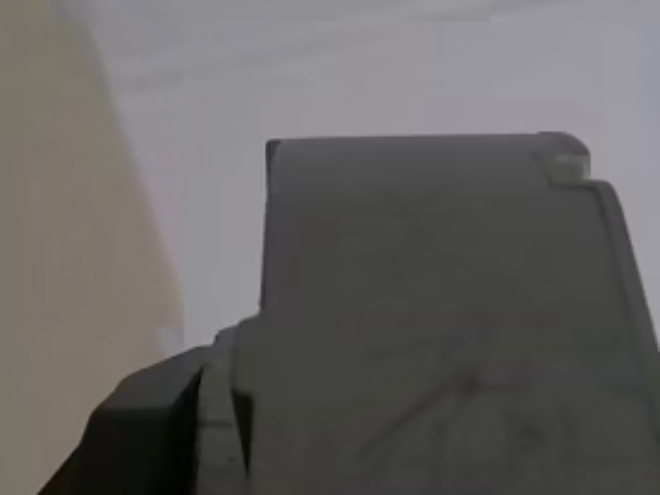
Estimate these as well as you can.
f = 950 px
[request] what depth is point (608, 338) at
A rough figure will do.
[reply] 8 cm.
[request] I wonder if point (118, 65) is further away from the camera than point (465, 429). Reply YES or NO.
[reply] YES.
[request] What's the camera's distance to point (606, 465)? A rough figure will do.
[reply] 7 cm.
[request] What is the distance between point (118, 65) and point (465, 429), measured point to point? A rough figure will do.
[reply] 50 cm.
[request] Estimate the distance from the camera to point (410, 367). A rough figure will do.
[reply] 7 cm.
[request] please estimate depth for point (438, 355)
A rough figure will do.
[reply] 7 cm.
[request] Quick one: depth of point (637, 481)? A rough figure will do.
[reply] 7 cm.
